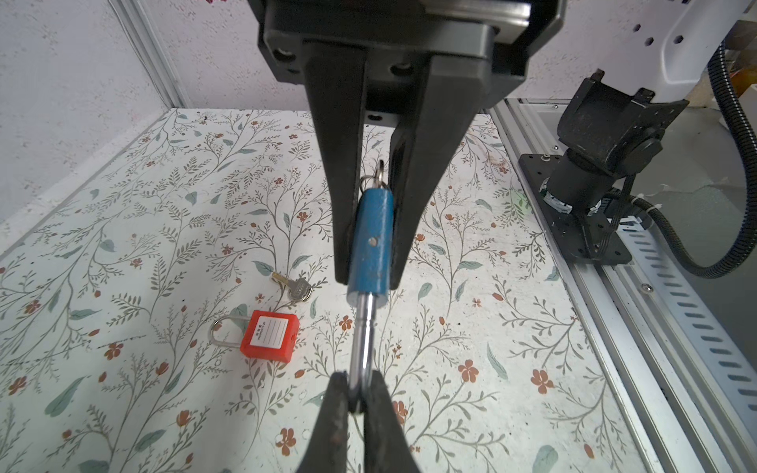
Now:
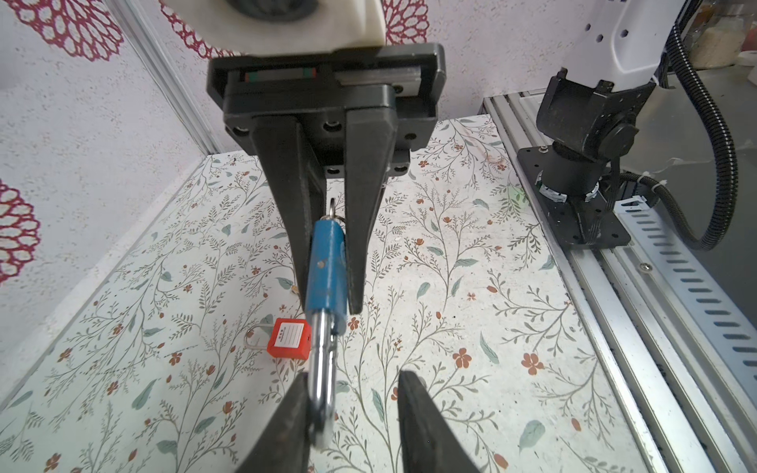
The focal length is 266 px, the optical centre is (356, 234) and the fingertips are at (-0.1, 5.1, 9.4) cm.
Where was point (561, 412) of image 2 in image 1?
[573, 436]
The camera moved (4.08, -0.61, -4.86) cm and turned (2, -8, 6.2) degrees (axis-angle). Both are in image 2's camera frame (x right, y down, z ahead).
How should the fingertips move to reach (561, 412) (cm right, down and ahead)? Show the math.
Match in image 1: (573, 436)
Lens distortion: small
Without the rotation = (573, 436) rotated by (-2, 8, -6.2) degrees = (678, 452)
Shift in x = 678 - 561 = 117 px
Pixels from centre = 678 - 356 = 322 px
Depth = (focal length × move right - pixels from centre × move ahead) / shift = (266 × 4.08 - 322 × (-4.86)) / 117 = (1085.28 - (-1564.92)) / 117 = 2650.2 / 117 = 22.7 cm
Right of the camera ≈ 17.8 cm
Down from the camera ≈ 14.3 cm
From the fingertips = (right, down, depth) - fingertips = (17.8, 14.3, 22.7) - (-0.1, 5.1, 9.4) = (17.9, 9.2, 13.3) cm
If I closed now, would that point be between the fingertips? no
